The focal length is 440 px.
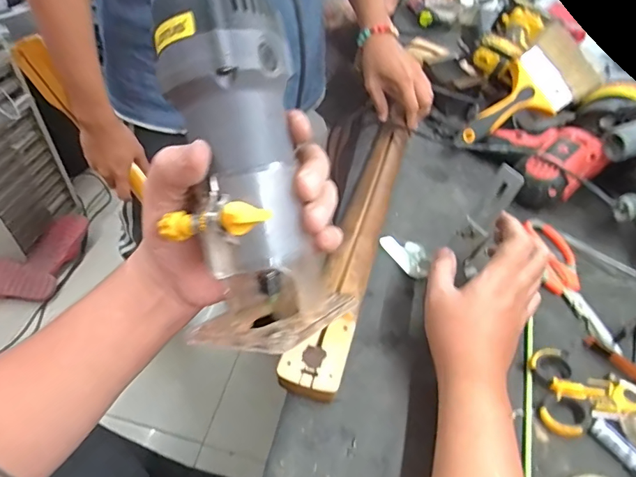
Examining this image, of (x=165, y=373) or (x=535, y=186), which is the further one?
(x=165, y=373)

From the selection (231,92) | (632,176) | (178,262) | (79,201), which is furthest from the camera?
(79,201)

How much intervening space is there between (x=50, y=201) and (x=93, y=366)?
1.254 m

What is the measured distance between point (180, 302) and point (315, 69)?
58.6cm

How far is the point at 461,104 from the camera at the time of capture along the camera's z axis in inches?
29.15

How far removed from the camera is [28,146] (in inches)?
48.21

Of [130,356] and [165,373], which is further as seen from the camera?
[165,373]

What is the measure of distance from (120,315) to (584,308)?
0.470 metres

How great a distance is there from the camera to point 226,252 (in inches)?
10.23

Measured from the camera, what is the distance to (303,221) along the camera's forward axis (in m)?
0.274

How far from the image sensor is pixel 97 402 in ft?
1.097

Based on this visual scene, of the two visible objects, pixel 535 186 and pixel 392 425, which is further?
pixel 535 186

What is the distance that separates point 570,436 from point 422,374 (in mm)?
135

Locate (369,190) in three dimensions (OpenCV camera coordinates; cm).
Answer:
(6.7, -6.2, 56.7)

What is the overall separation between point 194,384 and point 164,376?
88 millimetres

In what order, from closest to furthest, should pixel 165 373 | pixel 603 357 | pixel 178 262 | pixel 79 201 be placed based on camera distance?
pixel 178 262 < pixel 603 357 < pixel 165 373 < pixel 79 201

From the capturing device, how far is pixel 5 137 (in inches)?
45.43

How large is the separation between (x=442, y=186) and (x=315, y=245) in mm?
386

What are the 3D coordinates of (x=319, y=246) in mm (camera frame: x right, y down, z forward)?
(1, 5, 291)

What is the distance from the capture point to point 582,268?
52.9 cm

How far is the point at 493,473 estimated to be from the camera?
1.036ft

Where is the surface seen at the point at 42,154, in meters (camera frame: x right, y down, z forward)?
(-0.800, -0.244, 1.282)

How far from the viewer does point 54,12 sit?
57.4 centimetres
